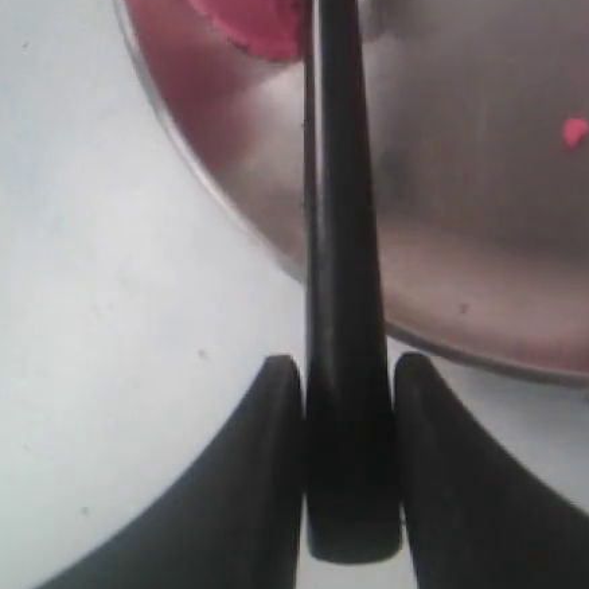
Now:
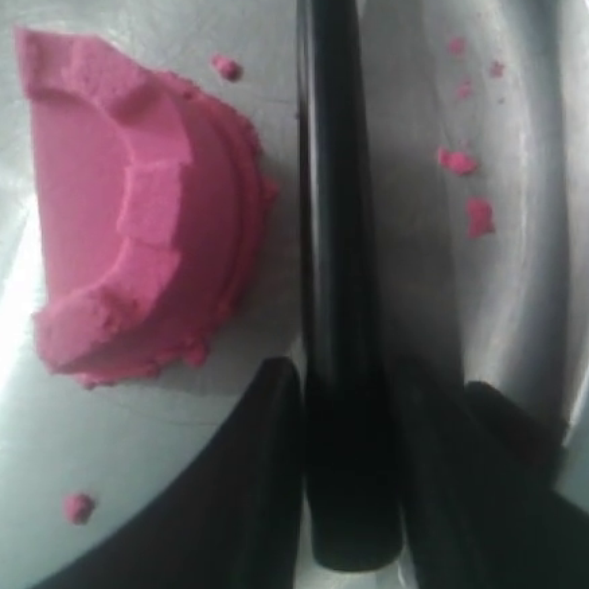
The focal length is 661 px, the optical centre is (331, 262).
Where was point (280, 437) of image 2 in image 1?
on the gripper
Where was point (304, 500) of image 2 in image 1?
on the gripper
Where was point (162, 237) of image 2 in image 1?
out of view
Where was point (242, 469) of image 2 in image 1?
on the gripper
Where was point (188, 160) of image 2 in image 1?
out of view
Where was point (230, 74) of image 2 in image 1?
out of view
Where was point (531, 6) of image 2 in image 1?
out of view
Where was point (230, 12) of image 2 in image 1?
out of view
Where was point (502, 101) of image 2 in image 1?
out of view
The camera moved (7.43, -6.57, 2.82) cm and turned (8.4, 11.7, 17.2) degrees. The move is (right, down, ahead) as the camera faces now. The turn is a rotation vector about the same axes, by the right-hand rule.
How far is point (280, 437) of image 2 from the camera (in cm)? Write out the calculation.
Match in image 1: it moves with the camera, so can't triangulate
Depth by eye ≈ 9.5 cm
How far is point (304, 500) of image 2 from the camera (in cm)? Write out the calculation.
Match in image 1: it moves with the camera, so can't triangulate
Depth by eye ≈ 11.8 cm
